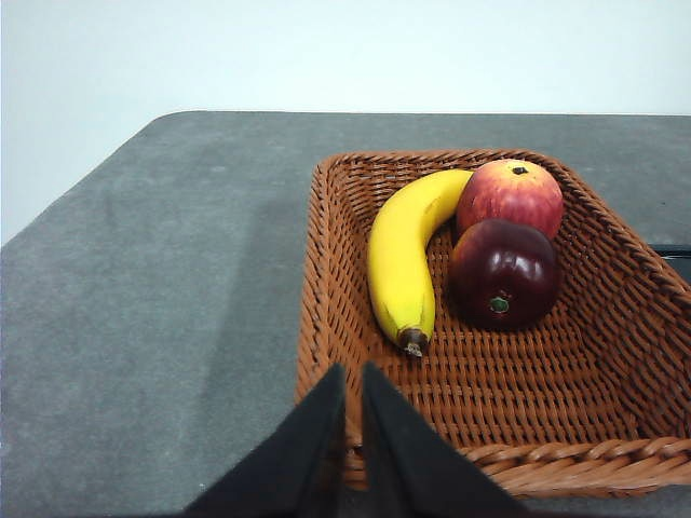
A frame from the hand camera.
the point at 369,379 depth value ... 110 millimeters
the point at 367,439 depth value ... 108 millimeters
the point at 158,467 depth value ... 235 millimeters
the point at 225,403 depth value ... 267 millimeters
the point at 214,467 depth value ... 234 millimeters
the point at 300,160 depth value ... 565 millimeters
